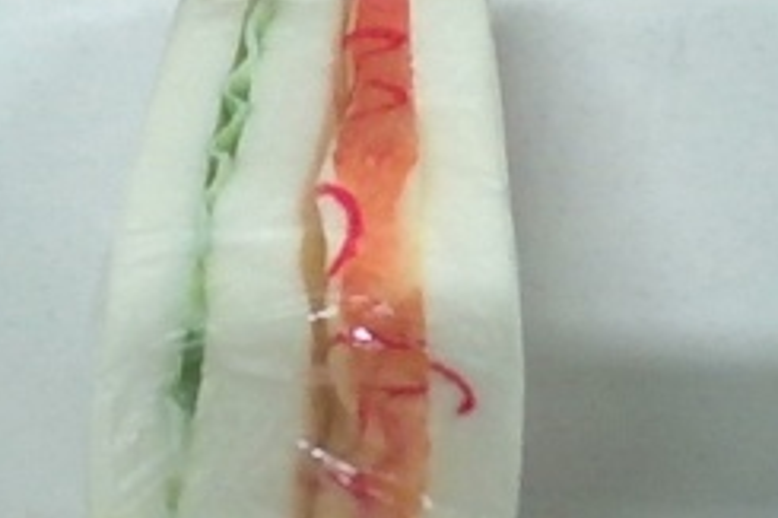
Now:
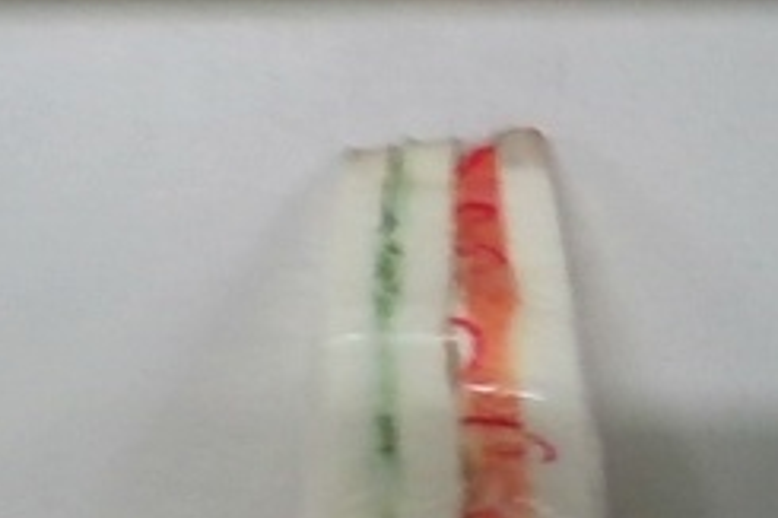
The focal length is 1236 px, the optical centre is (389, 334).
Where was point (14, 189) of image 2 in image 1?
[4, 185]
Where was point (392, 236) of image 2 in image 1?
moved
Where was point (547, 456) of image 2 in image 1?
moved
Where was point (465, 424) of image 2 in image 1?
moved
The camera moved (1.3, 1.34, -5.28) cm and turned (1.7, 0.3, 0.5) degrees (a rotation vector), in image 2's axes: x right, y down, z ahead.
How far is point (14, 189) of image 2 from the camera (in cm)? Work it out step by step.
In image 1: (4, 185)
Lens distortion: small
With the camera's turn undone = (4, 185) rotated by (-1.7, -0.3, -0.5) degrees = (-3, 225)
Disparity in y = 225 − 189 = 36 px
Pixels from centre = 225 − 334 = -109 px
Depth = (focal length × move down − pixels from centre × move ahead) ÷ disparity = (1236 × 1.34 − (-109) × (-5.28)) ÷ 36 = (1656.24 − 575.52) ÷ 36 = 1080.72 ÷ 36 = 30.0 cm
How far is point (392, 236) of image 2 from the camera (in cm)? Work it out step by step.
In image 1: it moved, so can't triangulate
Estimated depth ≈ 25.3 cm
